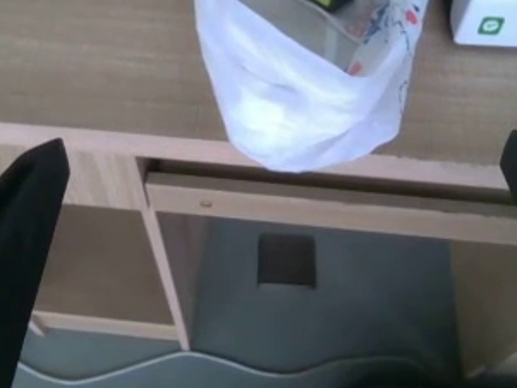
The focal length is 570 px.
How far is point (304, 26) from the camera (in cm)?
48.0
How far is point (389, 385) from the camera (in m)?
1.00
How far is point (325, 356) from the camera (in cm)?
103.2
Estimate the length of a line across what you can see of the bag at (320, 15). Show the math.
True size ≈ 14.3 cm
Opposite edges: (196, 15), (423, 15)
Size in pixels = 423 − 196 = 227 px
